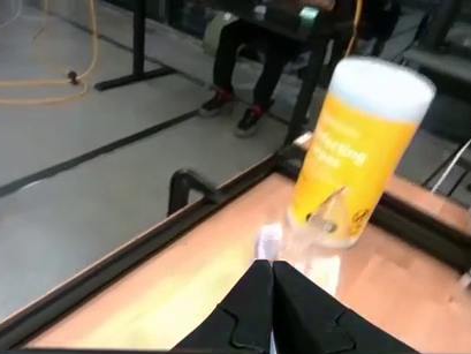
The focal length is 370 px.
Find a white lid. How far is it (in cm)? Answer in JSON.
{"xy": [382, 90], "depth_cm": 36.8}
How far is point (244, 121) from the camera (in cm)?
236.4
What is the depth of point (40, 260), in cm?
140.6
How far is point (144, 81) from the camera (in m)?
2.79
